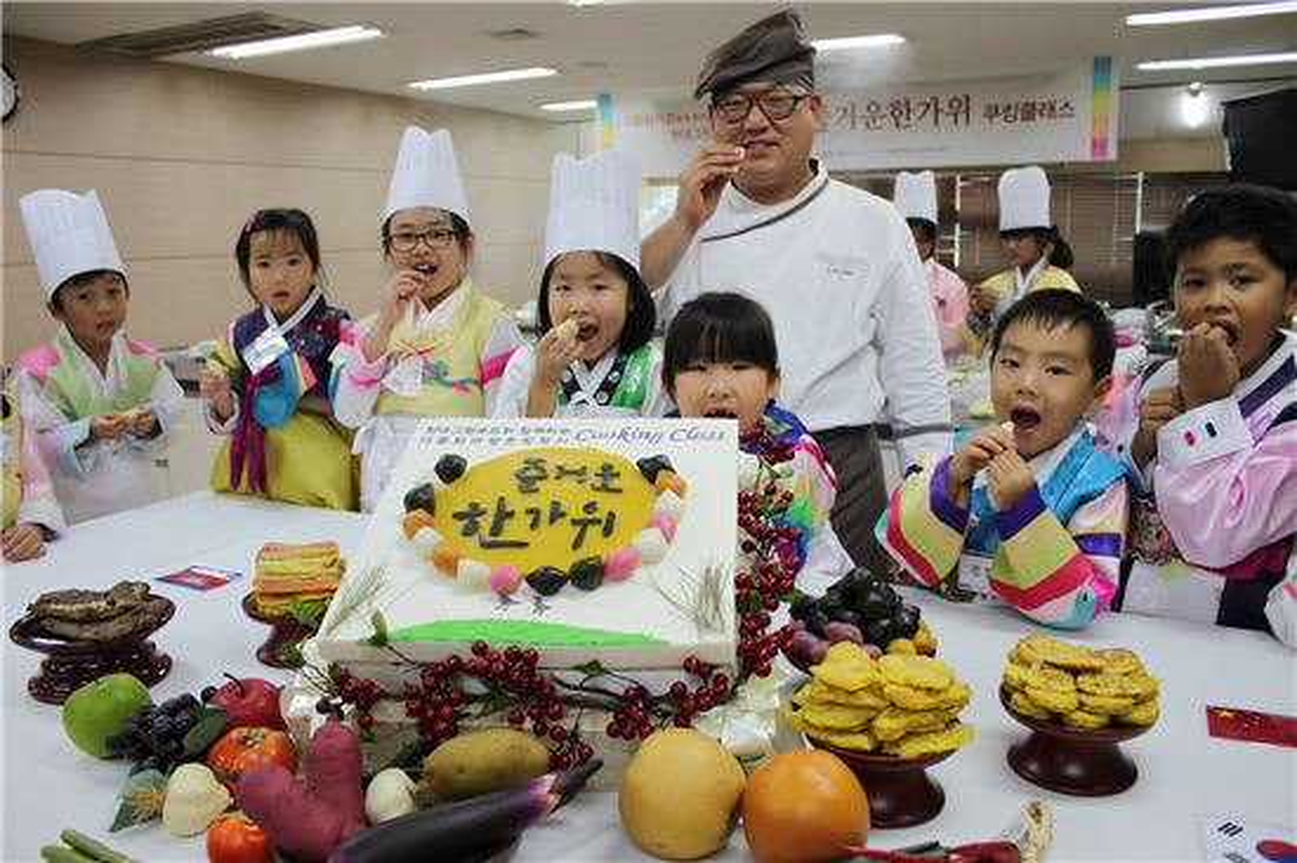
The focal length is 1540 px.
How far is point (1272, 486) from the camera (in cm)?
201.4
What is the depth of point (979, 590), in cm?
214.9
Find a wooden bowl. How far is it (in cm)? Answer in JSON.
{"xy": [90, 656], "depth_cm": 188.1}
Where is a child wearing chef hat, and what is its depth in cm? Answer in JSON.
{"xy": [423, 321], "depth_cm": 284.5}
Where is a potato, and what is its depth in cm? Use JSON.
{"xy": [482, 765], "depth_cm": 154.2}
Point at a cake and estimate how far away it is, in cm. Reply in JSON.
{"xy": [548, 548], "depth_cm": 172.1}
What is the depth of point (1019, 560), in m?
1.995
